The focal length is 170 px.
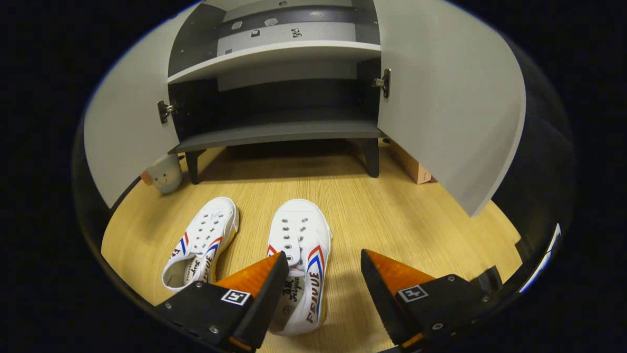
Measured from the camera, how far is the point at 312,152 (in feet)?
1.66

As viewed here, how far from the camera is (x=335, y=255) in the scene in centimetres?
22.9

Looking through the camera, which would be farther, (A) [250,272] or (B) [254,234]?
(B) [254,234]

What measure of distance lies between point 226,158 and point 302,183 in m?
0.31

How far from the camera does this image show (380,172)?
15.86 inches

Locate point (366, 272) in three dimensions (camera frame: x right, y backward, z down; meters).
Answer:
(0.045, -0.120, 0.096)

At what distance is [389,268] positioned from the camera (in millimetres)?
100

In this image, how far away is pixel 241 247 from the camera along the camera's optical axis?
0.24m

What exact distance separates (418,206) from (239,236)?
1.166 feet

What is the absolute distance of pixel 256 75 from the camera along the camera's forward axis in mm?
441

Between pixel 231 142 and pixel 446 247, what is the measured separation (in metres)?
0.47

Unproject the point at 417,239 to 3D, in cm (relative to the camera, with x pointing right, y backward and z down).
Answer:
(17.7, -23.1, 12.4)

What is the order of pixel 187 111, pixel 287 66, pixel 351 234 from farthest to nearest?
pixel 287 66 > pixel 187 111 > pixel 351 234

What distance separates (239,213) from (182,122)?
319 mm

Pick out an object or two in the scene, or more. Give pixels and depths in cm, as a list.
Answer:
- floor (414, 213): 28.3 cm

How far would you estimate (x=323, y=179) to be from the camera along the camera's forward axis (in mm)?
392

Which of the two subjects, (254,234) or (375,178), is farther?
(375,178)

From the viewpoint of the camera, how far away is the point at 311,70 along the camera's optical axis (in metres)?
0.44
